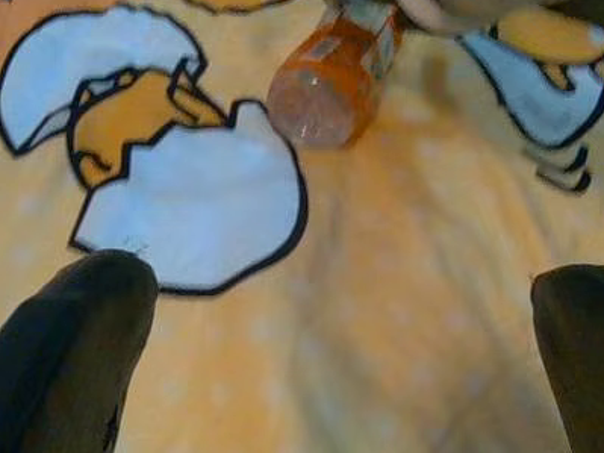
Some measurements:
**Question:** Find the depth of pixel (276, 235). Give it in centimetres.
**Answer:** I'd estimate 30.6 centimetres.

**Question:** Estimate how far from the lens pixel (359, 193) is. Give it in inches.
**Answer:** The camera is 12.8 inches from pixel (359, 193).

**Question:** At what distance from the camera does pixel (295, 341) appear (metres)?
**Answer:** That's 0.271 metres.

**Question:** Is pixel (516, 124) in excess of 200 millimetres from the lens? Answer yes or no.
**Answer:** Yes.

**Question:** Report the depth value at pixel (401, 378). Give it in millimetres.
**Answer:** Its depth is about 267 millimetres.

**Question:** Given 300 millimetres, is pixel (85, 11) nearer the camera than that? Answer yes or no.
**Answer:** No.

